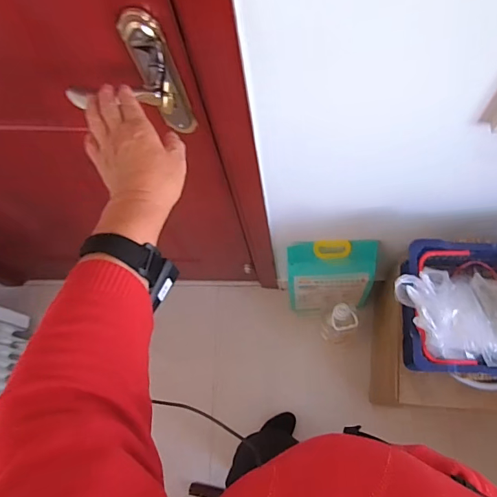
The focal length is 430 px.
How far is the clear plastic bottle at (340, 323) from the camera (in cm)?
136.7
